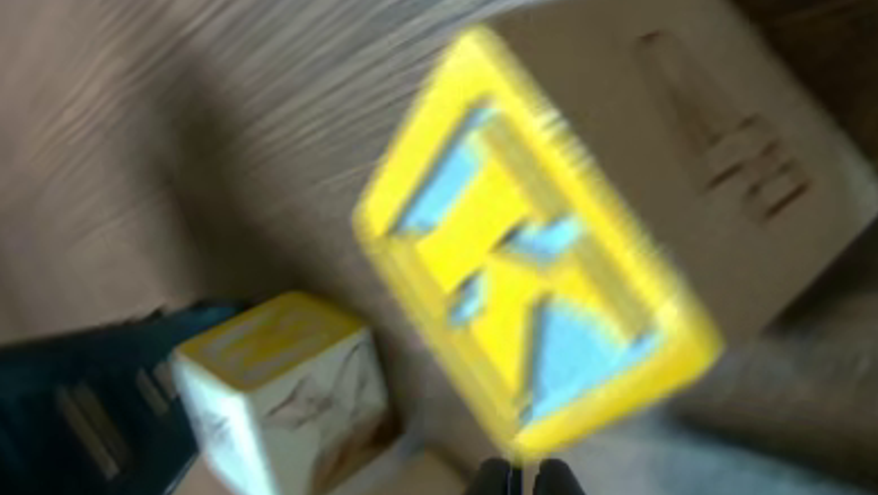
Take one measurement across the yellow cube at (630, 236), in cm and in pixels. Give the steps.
True size ≈ 2.9 cm
Opposite edges: (469, 27), (718, 351)
Size in pixels = sqrt((718 - 469)^2 + (351 - 27)^2) = 409 px
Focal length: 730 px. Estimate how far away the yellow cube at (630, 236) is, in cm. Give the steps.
Distance = focal length * true size / size in pixels = 730 * 2.9 / 409 = 5.2 cm
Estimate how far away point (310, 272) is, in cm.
15.8
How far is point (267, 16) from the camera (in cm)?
13.1
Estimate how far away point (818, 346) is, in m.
0.077
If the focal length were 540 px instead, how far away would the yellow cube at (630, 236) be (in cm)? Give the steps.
Distance = focal length * true size / size in pixels = 540 * 2.9 / 409 = 3.8 cm
